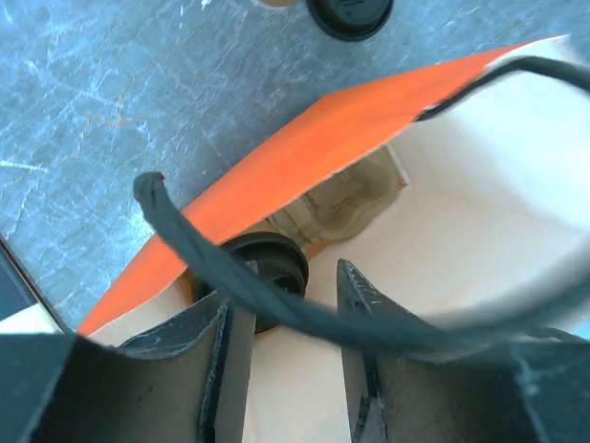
Input: I'd like the distance from the camera to the spot at (516, 249).
Output: about 21cm
Input: What distance separates the spot at (208, 165) from the spot at (27, 142)?
Output: about 16cm
Input: Length of the straight line joining the spot at (176, 144) and the spot at (516, 249)?
Output: about 29cm
Input: Estimate depth: the spot at (525, 232).
Output: about 22cm
Input: In this image, which is closer: the spot at (395, 145) or the spot at (564, 195)?
Output: the spot at (564, 195)
